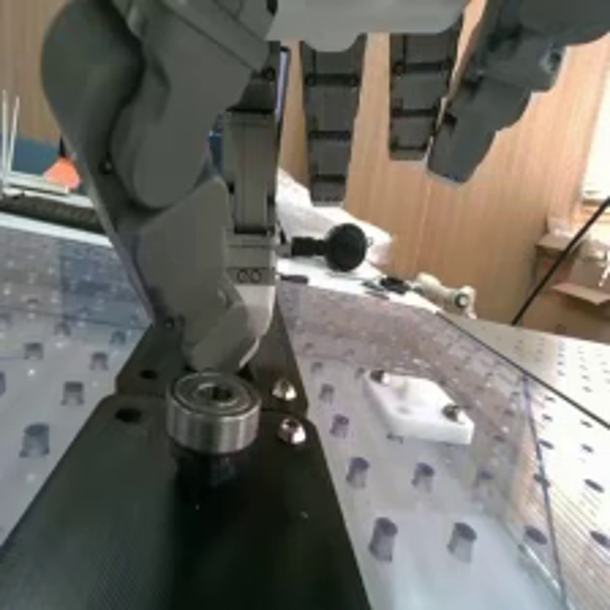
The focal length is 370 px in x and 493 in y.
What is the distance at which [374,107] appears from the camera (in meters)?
2.48

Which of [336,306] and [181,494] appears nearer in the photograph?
[181,494]

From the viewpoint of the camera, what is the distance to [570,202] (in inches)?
115.21

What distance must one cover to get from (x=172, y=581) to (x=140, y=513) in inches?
0.66

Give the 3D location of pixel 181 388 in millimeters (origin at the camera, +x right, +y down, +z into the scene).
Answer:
(-32, 16, 94)

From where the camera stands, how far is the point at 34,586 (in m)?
0.06

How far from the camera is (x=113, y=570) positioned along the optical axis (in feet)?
0.22

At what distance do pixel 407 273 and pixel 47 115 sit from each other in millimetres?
2545

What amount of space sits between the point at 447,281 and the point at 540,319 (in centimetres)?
74.0

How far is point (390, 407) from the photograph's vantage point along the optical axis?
157 millimetres

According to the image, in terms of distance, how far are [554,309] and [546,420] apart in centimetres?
303.4

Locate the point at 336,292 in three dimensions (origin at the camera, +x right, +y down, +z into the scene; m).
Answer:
(0.028, -0.009, 0.384)

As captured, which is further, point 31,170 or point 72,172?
point 31,170

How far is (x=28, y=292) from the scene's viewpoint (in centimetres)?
20.4

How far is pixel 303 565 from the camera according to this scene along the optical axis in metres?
0.08

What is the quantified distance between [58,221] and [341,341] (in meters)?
0.75

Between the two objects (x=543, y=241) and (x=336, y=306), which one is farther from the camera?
(x=543, y=241)

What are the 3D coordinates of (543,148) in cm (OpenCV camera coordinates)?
(177.9, -89.0, 281.0)

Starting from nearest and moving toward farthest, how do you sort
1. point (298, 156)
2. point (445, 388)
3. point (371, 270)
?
point (445, 388) < point (371, 270) < point (298, 156)

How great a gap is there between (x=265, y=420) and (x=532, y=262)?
3353 millimetres

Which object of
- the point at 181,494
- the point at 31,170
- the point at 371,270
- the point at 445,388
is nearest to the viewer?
the point at 181,494

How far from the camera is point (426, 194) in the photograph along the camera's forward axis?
2668 millimetres

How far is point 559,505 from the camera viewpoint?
0.428 ft
